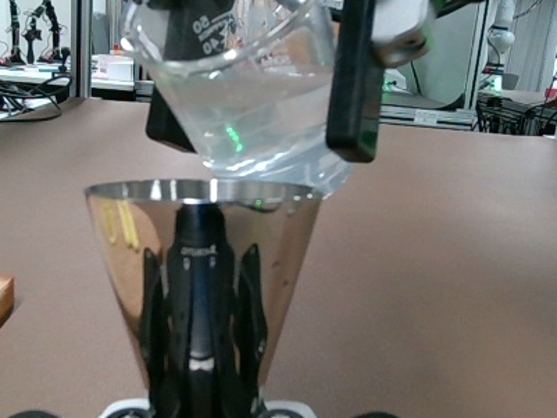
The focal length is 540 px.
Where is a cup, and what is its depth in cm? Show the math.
Location: (236, 45)
Opposite edges: (140, 64), (333, 57)
Apparent span = sqrt((333 - 140)^2 + (64 - 57)^2) = 193 px
True span: about 6.2 cm
Depth = focal length * true span / apparent span = 540 * 6.2 / 193 = 17.3 cm
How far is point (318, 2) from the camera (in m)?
0.16
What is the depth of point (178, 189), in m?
0.15
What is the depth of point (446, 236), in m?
0.49
